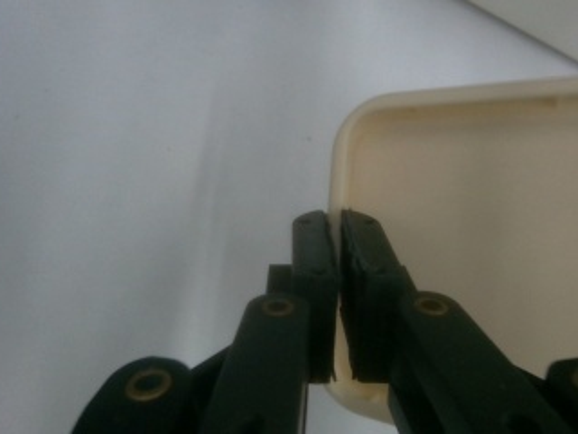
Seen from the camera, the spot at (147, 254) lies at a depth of 16 cm.
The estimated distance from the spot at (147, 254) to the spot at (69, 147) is 5 cm.
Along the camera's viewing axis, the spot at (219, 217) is 17 cm out.
